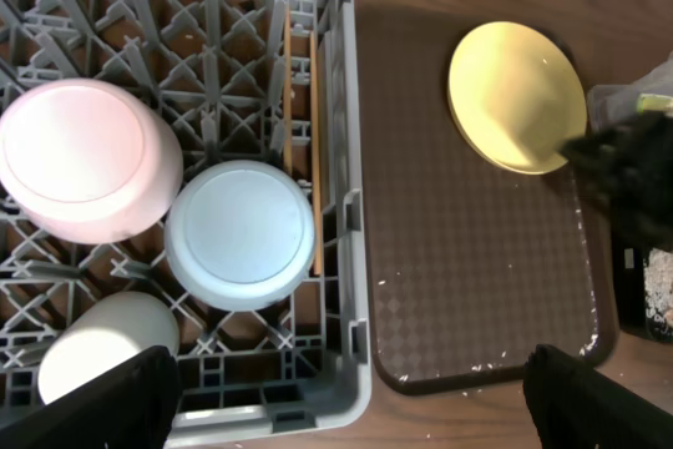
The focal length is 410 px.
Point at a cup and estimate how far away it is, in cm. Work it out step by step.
Position in the image: (87, 160)
Opposite edges: (29, 217), (142, 103)
Size in pixels = √((142 − 29)² + (217 − 103)²) = 161 px
Actual size ≈ 10.3 cm
Distance = focal length × actual size ÷ size in pixels = 410 × 10.3 ÷ 161 = 26.2 cm
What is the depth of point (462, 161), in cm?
44.7
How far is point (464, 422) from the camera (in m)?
0.402
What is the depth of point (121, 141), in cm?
27.0
